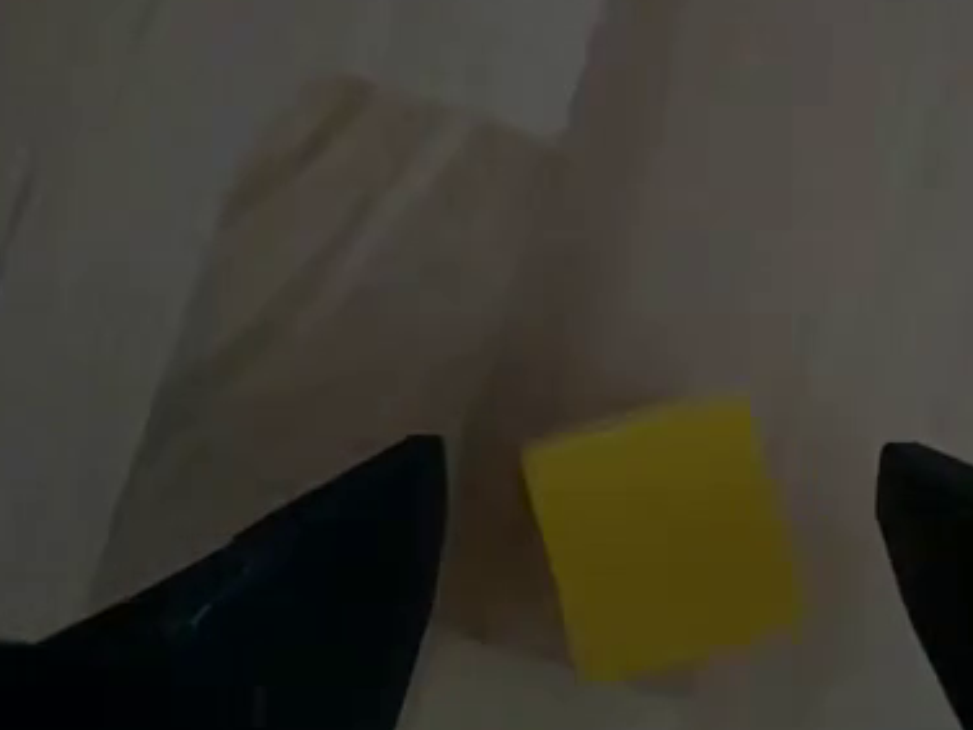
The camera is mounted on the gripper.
Q: check: width of the yellow block < 2 inches?
A: Yes.
Q: what depth is the yellow block at
A: 4.0 inches.
